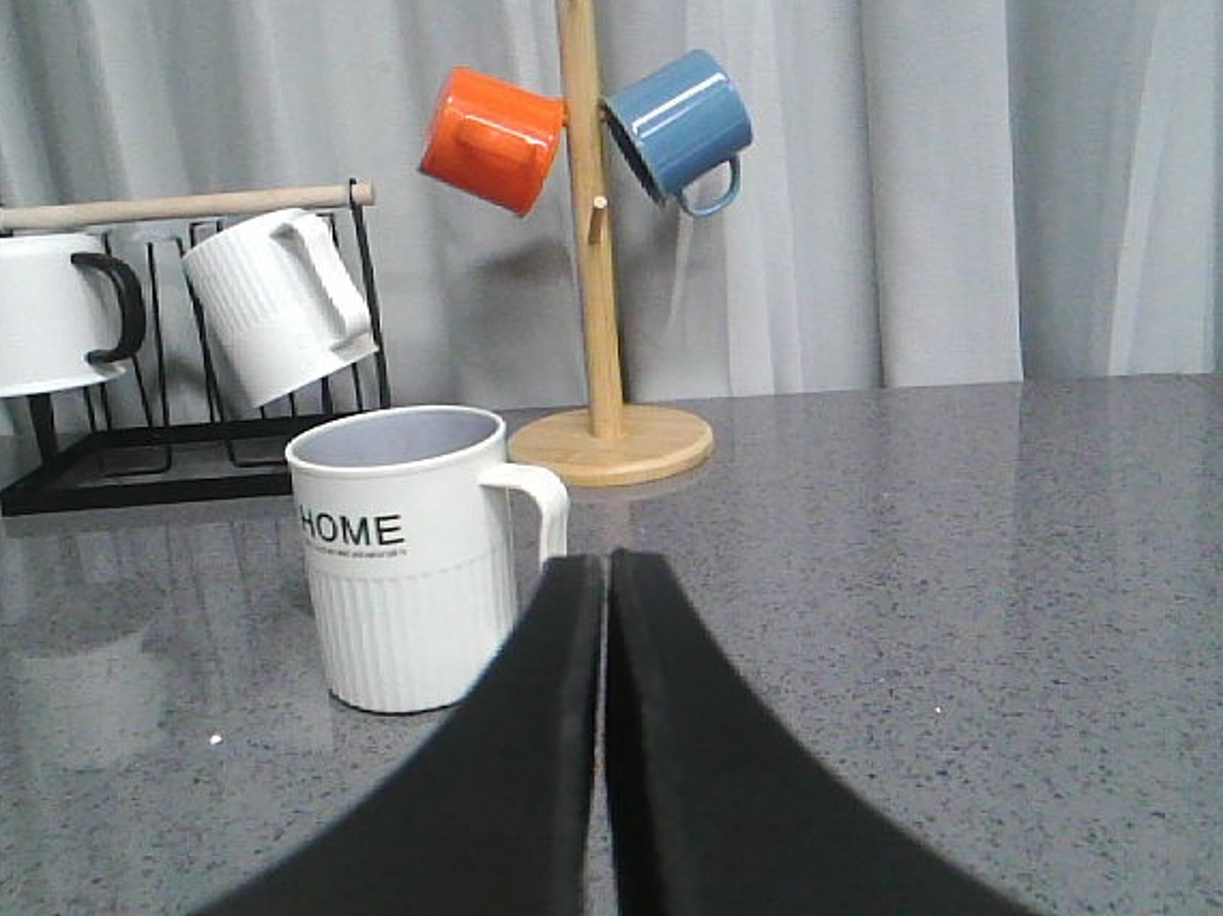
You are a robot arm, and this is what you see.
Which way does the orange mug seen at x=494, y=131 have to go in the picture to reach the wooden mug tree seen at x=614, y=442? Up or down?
down
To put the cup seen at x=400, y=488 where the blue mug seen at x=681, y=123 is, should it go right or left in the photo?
right
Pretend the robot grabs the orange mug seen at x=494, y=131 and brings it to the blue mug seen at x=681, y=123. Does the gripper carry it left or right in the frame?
right
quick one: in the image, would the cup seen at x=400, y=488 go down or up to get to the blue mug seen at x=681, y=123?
up
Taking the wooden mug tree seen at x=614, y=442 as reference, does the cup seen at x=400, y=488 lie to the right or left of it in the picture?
left
